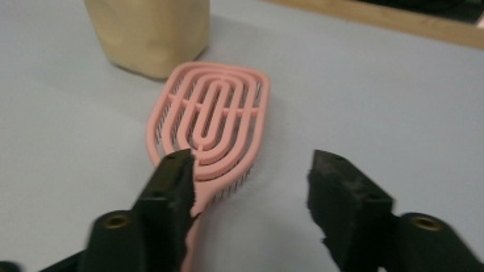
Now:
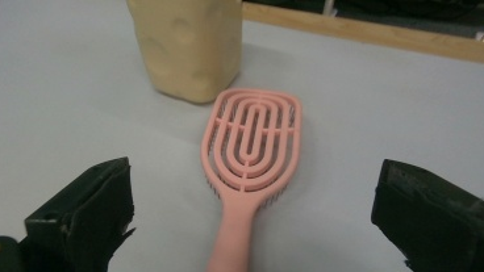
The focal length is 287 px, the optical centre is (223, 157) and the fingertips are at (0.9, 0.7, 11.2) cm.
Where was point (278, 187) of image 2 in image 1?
[234, 175]
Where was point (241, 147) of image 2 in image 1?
[195, 129]
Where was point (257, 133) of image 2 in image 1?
[215, 113]
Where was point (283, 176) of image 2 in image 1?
[241, 163]
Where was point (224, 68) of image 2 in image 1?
[186, 40]
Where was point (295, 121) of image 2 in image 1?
[260, 101]
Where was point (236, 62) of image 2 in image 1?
[201, 34]
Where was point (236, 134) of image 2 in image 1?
[190, 114]
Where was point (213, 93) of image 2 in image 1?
[172, 67]
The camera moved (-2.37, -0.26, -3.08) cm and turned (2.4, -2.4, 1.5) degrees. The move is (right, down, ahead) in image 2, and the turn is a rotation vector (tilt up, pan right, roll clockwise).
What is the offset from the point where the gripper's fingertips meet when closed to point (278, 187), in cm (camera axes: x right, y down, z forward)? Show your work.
Match in image 1: (234, 175)
Lens distortion: small
Corrected for the turn = (234, 175) rotated by (-2.4, 2.4, -1.5) degrees = (247, 187)
Shift in x = 247 - 278 = -31 px
Pixels from centre = 247 - 223 = 24 px
Depth = (focal length * move right - pixels from centre * move ahead) / shift = (287 * (-2.37) - 24 * (-3.08)) / (-31) = (-680.19 - (-73.92)) / (-31) = -606.27 / (-31) = 19.6 cm
Right of the camera = (x - centre x) * depth / focal length = (278 - 223) * 19.6 / 287 = 3.8 cm
Down from the camera = (y - centre y) * depth / focal length = (187 - 157) * 19.6 / 287 = 2.0 cm
Offset = (right, down, depth) - fingertips = (3.8, 2.0, 19.6) - (0.9, 0.7, 11.2) = (2.9, 1.3, 8.4) cm
Between the fingers? no
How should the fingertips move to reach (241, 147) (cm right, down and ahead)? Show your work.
Match in image 1: (195, 129)
Lens distortion: small
Corrected for the turn = (195, 129) rotated by (-2.4, 2.4, -1.5) degrees = (207, 142)
Shift in x = 207 - 241 = -34 px
Pixels from centre = 207 - 223 = -16 px
Depth = (focal length * move right - pixels from centre * move ahead) / shift = (287 * (-2.37) - (-16) * (-3.08)) / (-34) = (-680.19 - 49.28) / (-34) = -729.47 / (-34) = 21.5 cm
Right of the camera = (x - centre x) * depth / focal length = (241 - 223) * 21.5 / 287 = 1.3 cm
Down from the camera = (y - centre y) * depth / focal length = (147 - 157) * 21.5 / 287 = -0.7 cm
Offset = (right, down, depth) - fingertips = (1.3, -0.7, 21.5) - (0.9, 0.7, 11.2) = (0.4, -1.4, 10.3) cm
Between the fingers? no
